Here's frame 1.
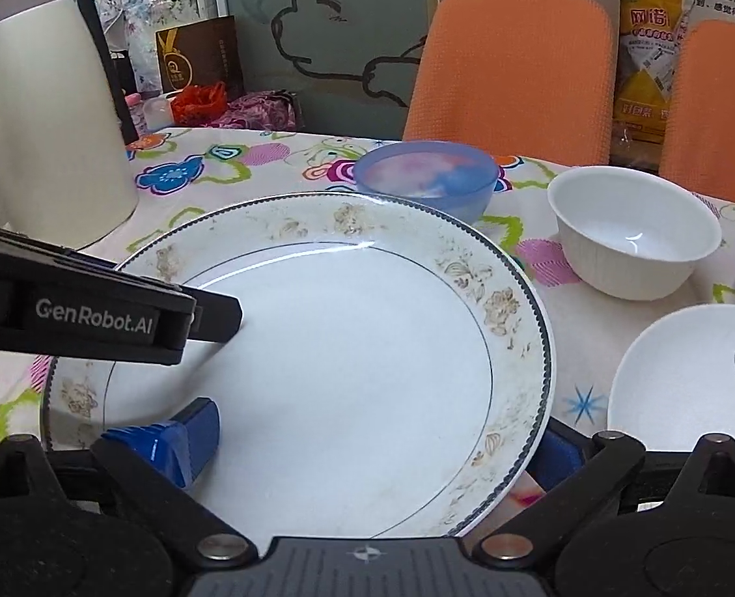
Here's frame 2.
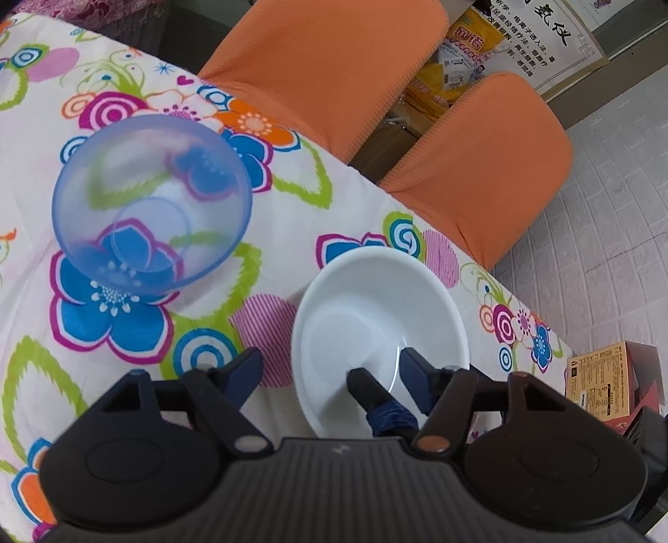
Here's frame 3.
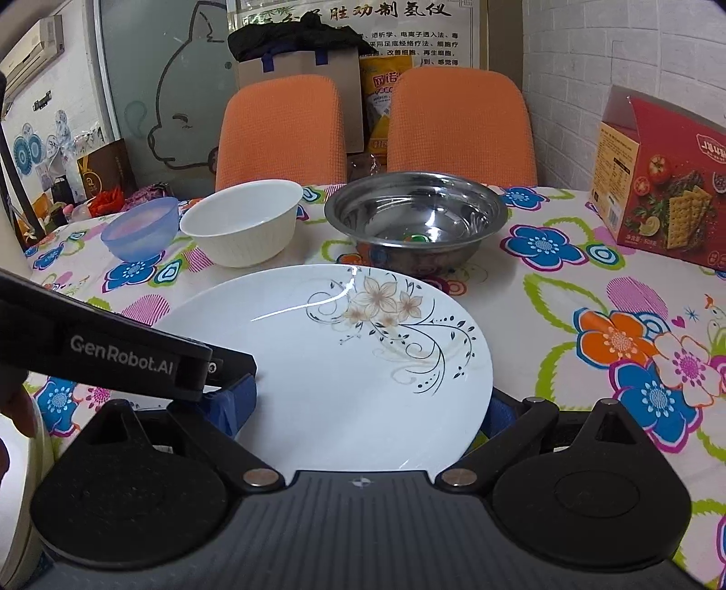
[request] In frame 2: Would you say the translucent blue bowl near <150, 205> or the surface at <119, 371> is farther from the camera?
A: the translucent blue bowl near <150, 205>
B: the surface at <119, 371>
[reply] A
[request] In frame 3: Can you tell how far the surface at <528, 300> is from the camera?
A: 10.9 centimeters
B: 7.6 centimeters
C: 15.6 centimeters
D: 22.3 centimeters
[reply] D
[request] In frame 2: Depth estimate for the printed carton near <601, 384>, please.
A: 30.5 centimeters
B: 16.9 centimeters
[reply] A
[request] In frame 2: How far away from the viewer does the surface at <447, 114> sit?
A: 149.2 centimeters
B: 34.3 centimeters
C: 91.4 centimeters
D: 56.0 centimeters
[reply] D
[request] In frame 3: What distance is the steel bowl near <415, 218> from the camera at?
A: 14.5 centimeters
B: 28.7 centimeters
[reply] B
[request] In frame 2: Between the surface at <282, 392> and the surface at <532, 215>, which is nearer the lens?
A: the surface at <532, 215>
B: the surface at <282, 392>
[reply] B
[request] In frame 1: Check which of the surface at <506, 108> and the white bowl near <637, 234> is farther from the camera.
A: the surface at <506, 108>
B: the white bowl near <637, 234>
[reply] A
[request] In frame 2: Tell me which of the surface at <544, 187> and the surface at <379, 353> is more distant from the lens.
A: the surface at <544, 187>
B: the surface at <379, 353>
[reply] A
